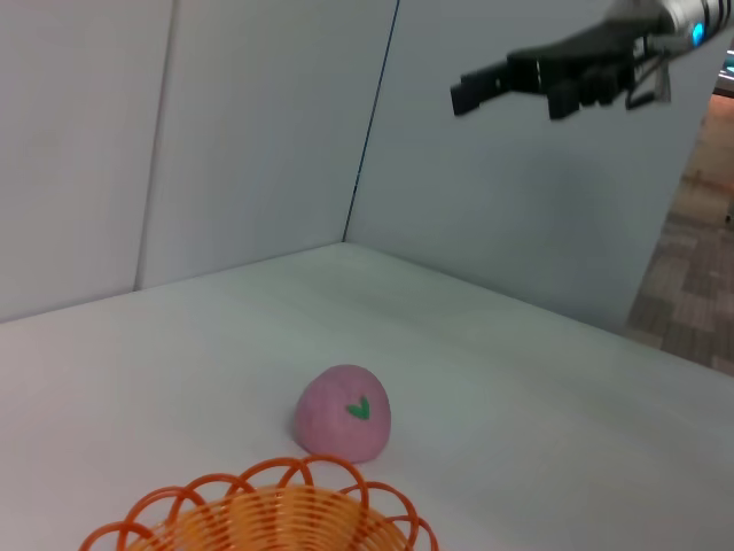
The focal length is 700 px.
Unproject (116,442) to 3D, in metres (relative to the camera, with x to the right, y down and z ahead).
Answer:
(-0.140, 0.095, 0.407)

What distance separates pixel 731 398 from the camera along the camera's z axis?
70.3 centimetres

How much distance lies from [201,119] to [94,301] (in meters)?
0.188

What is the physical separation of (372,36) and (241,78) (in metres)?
0.261

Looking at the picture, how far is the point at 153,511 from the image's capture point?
35.9 centimetres

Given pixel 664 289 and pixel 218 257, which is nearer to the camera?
pixel 218 257

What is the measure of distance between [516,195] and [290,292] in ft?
1.096

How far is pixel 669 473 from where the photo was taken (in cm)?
52.2

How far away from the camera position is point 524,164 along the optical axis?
2.846 ft

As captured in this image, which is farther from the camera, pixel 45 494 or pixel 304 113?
pixel 304 113

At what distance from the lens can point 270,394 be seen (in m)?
0.502

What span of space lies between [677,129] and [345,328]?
1.473 feet

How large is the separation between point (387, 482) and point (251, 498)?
0.115 metres

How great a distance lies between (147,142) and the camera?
0.587m

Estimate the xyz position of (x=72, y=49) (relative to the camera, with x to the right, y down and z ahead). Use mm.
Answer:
(-202, -161, 498)

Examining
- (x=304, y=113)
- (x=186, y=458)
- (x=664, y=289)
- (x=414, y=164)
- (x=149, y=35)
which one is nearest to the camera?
(x=186, y=458)

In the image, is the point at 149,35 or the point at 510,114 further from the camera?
the point at 510,114

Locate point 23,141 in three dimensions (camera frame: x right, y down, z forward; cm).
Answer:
(-23.1, -9.4, 48.6)

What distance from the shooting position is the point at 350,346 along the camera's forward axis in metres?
0.616

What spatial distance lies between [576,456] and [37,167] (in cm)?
44.1

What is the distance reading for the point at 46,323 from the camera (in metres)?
0.530

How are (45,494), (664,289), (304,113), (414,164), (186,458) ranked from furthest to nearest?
1. (664,289)
2. (414,164)
3. (304,113)
4. (186,458)
5. (45,494)

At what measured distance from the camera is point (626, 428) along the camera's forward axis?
0.582m
